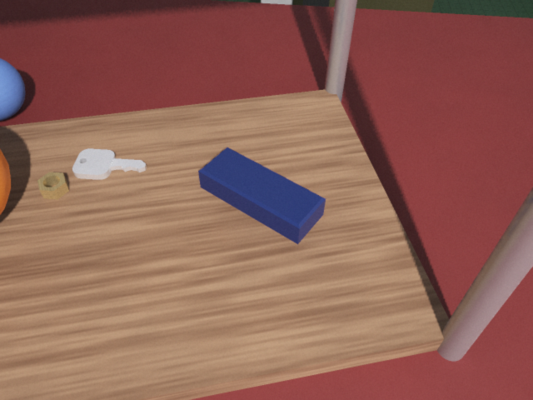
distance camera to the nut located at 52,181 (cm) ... 24.8
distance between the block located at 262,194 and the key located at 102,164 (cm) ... 9.2
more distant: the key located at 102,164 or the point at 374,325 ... key located at 102,164
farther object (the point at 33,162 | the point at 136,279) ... point at 33,162
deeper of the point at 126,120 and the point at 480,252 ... point at 126,120
